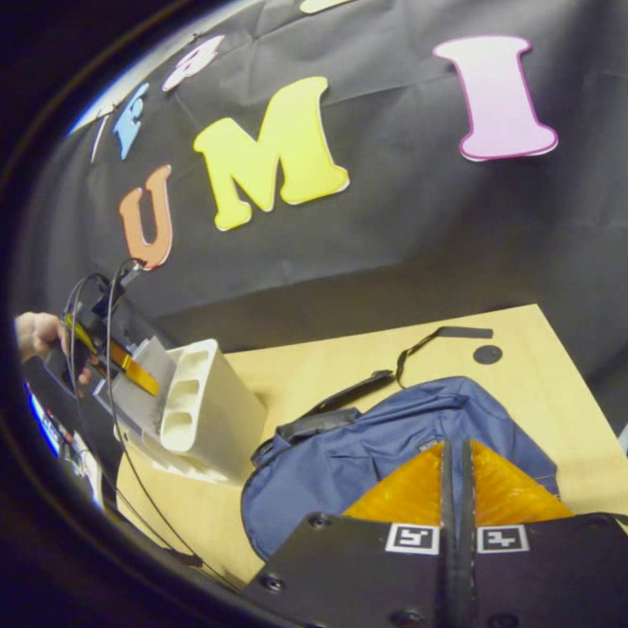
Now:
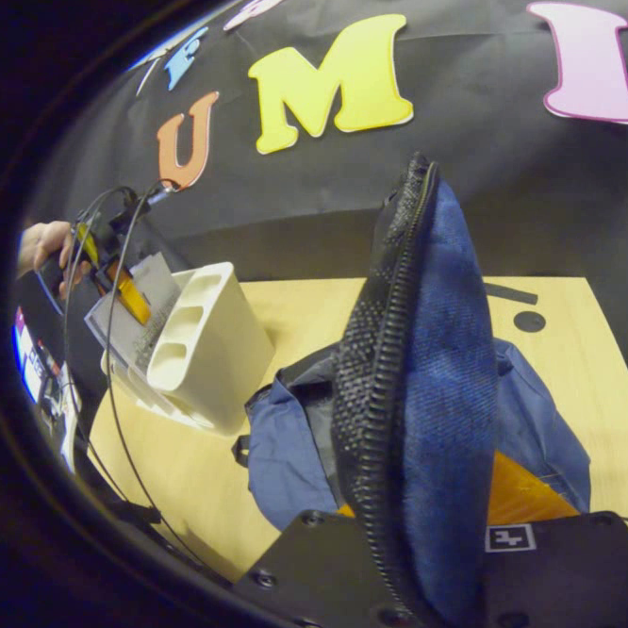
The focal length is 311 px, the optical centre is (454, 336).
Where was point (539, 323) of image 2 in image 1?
[497, 355]
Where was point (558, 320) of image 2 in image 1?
[514, 349]
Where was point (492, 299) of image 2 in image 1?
[451, 341]
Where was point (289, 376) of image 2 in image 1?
[287, 431]
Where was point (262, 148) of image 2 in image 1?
[221, 225]
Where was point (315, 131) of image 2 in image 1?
[266, 206]
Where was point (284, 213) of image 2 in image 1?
[252, 285]
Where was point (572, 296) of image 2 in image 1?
[525, 324]
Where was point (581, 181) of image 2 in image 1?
[509, 218]
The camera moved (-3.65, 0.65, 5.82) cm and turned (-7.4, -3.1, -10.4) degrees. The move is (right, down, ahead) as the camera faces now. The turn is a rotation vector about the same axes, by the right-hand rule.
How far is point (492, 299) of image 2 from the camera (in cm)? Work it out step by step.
Match in image 1: (451, 341)
Lens distortion: small
Corrected for the turn = (451, 341) rotated by (7.4, 3.1, 10.4) degrees = (471, 302)
Disparity in x = 471 - 492 = -21 px
Pixels from centre = 471 - 454 = 17 px
Depth = (focal length * move right - pixels from centre * move ahead) / disparity = (311 * (-3.65) - 17 * 5.82) / (-21) = (-1135.15 - 98.94) / (-21) = -1234.09 / (-21) = 58.8 cm
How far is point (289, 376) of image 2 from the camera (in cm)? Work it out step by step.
Match in image 1: (287, 431)
Lens distortion: too large to triangulate
Estimated depth: about 38.5 cm
